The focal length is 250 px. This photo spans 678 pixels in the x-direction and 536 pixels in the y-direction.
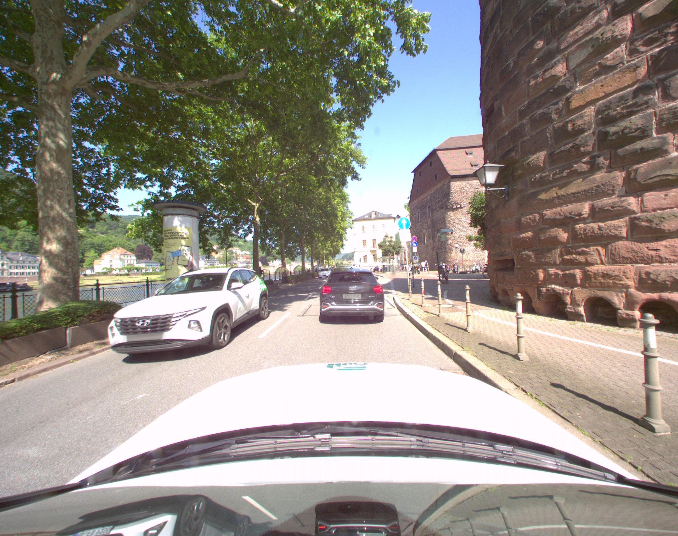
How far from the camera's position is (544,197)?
5547mm

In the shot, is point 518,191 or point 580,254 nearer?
point 580,254

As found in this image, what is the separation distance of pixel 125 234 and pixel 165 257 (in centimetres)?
1202

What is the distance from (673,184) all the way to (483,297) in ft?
17.8

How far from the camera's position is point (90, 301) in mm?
6140

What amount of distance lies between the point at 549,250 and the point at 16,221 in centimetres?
1968

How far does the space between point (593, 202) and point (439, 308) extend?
403cm

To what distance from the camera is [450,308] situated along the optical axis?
730cm

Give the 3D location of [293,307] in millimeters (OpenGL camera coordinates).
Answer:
(-1925, -1539, -9778)

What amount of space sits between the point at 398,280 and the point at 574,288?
52.8 ft

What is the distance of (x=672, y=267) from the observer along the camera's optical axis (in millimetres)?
4090

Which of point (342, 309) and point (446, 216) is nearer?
point (342, 309)

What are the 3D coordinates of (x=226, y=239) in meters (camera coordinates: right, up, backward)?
(-10.82, 2.49, -23.36)

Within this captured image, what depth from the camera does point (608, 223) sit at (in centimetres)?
462

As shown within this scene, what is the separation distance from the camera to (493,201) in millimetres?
7289

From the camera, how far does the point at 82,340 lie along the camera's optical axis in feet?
18.2

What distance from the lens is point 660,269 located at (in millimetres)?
4153

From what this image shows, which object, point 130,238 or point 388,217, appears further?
point 388,217

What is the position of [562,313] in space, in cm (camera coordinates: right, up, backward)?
(486, -104, -562)

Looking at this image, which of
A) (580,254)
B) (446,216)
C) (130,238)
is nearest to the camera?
(580,254)

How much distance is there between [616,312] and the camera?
15.1 feet

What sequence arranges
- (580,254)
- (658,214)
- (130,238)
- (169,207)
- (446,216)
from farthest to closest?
(446,216) → (130,238) → (169,207) → (580,254) → (658,214)

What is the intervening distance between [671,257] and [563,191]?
6.39ft
